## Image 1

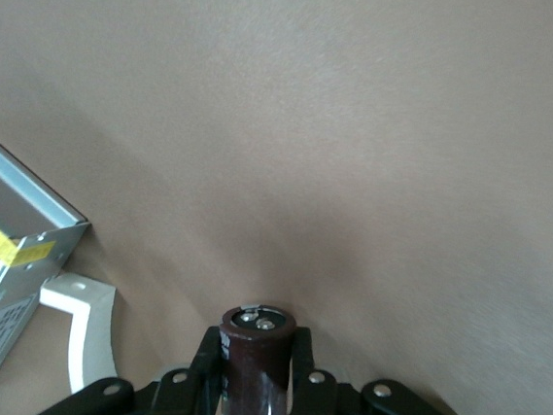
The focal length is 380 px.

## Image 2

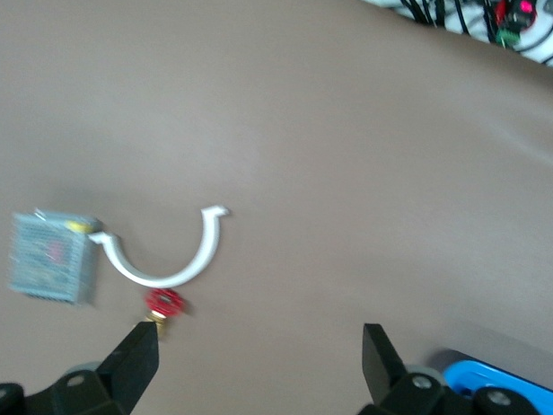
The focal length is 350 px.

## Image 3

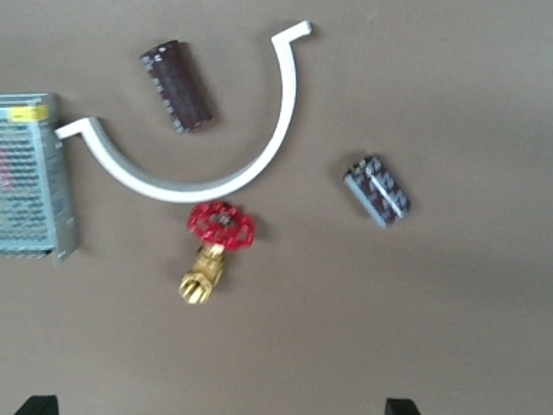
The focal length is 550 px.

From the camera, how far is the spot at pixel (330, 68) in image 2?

19.3 in.

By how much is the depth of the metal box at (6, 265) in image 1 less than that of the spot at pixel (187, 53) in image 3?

9.8 in.

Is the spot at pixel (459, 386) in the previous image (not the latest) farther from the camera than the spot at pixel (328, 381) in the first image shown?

Yes.

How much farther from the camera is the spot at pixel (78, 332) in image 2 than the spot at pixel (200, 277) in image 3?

4.4 in.

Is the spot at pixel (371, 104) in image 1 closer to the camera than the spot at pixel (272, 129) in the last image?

Yes.

